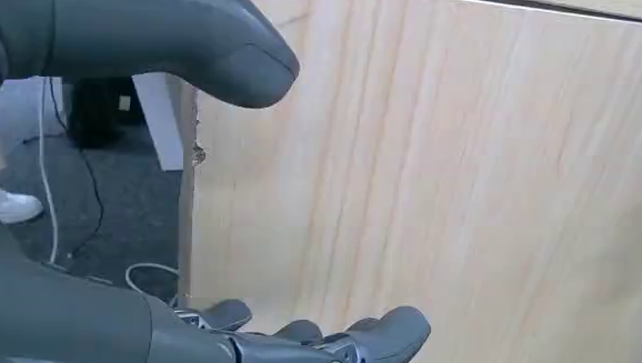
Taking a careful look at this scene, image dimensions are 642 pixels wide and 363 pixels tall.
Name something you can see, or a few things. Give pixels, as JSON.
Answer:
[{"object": "pale wooden panel", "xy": [494, 203]}]

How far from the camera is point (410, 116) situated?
201mm

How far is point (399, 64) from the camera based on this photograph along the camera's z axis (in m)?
0.186

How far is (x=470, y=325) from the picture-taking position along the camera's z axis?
0.949 feet

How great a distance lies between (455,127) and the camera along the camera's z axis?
0.701 feet

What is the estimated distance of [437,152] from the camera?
8.53 inches
